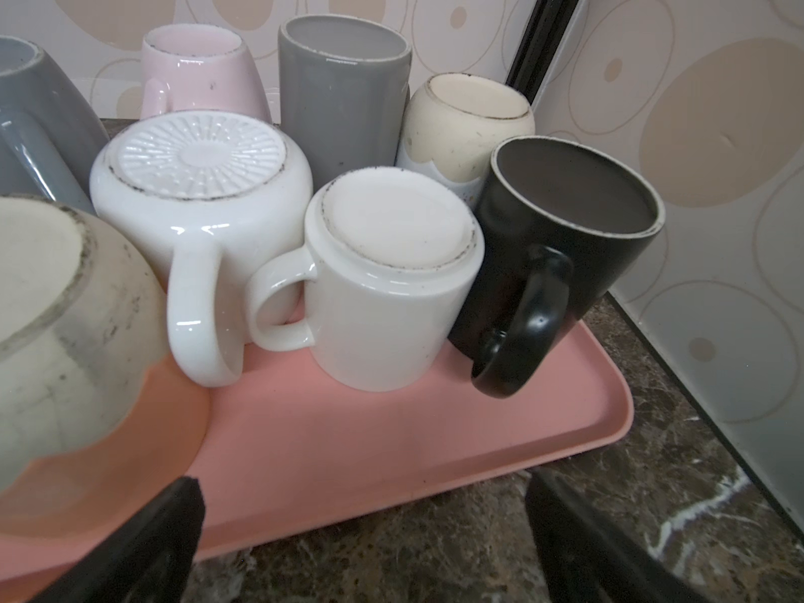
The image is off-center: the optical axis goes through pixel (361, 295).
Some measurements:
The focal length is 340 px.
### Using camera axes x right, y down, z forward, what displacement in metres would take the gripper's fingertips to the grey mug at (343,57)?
(-0.010, -0.165, 0.078)

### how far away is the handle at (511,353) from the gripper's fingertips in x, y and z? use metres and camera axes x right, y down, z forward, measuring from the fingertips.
(0.058, -0.031, 0.037)

